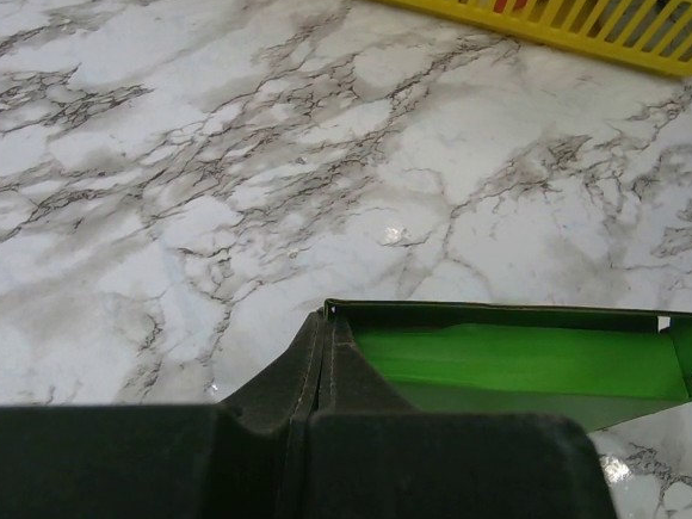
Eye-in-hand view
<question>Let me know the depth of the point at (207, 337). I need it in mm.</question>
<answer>approximately 230 mm</answer>
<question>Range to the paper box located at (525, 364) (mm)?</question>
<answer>approximately 153 mm</answer>
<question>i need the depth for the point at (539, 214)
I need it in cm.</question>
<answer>approximately 29 cm</answer>
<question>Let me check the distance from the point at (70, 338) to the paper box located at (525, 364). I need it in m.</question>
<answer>approximately 0.21 m</answer>
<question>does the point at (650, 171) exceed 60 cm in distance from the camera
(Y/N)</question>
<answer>N</answer>
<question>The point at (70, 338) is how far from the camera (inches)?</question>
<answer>approximately 9 in</answer>
